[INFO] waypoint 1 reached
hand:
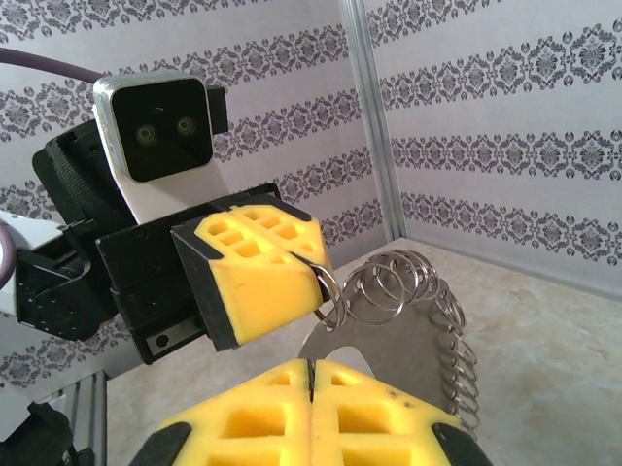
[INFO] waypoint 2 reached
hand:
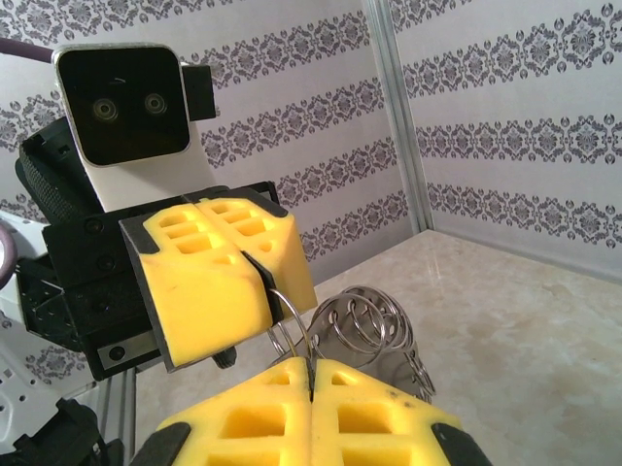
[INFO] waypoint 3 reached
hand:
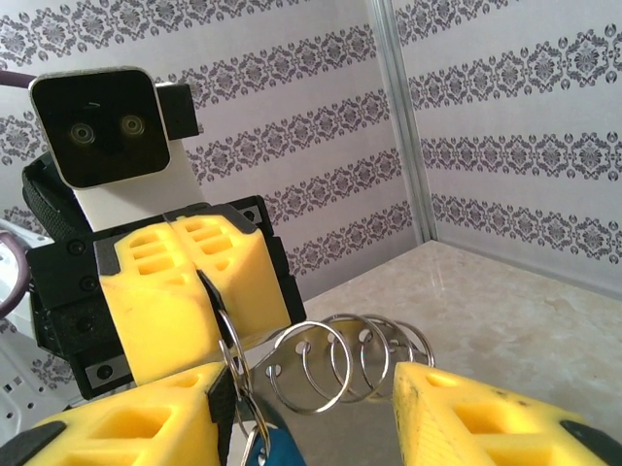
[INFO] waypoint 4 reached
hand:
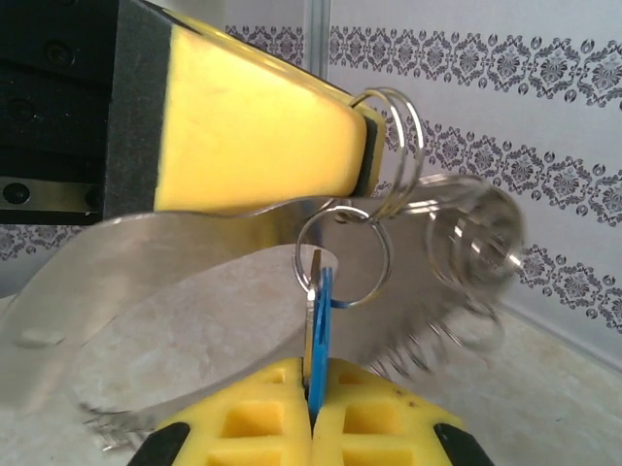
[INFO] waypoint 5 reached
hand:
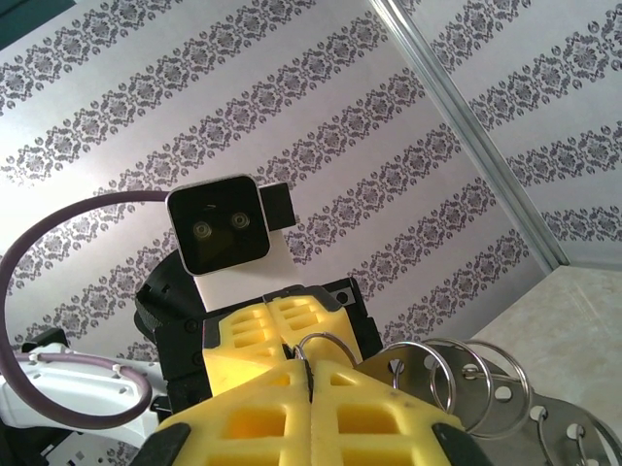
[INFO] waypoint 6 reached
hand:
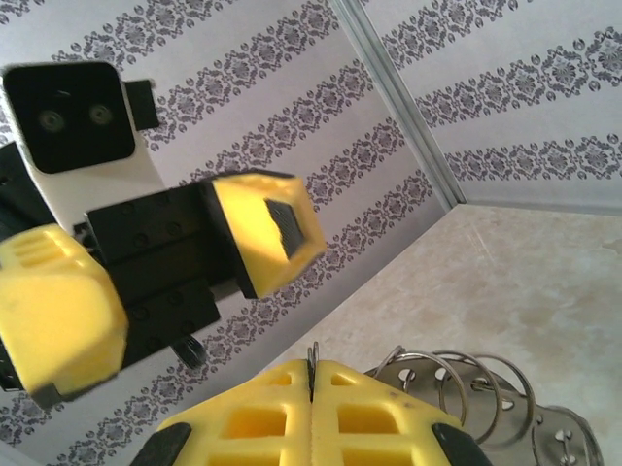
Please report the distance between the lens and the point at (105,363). About 10.9 cm.
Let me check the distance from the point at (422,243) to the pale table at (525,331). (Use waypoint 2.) About 36.4 cm.
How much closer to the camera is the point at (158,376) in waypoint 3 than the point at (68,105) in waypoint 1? 52.5 cm.
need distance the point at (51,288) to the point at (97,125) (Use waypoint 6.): About 9.6 cm.
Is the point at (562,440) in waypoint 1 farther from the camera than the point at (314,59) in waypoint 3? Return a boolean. False
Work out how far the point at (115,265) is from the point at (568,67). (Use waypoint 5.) About 80.3 cm.
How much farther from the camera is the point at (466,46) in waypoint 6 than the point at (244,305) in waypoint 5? 41.4 cm.
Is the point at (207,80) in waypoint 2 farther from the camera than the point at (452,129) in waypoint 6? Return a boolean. False
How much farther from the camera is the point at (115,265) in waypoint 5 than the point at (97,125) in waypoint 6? 54.5 cm.
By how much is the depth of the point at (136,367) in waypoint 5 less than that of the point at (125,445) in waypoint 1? 21.0 cm.
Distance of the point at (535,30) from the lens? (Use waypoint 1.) About 54.2 cm.
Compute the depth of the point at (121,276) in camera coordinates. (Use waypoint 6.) About 16.5 cm.
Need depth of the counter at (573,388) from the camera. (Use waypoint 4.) About 46.2 cm.
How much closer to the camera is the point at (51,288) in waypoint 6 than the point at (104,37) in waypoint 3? 53.9 cm.
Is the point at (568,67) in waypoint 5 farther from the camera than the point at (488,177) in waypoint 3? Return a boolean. False
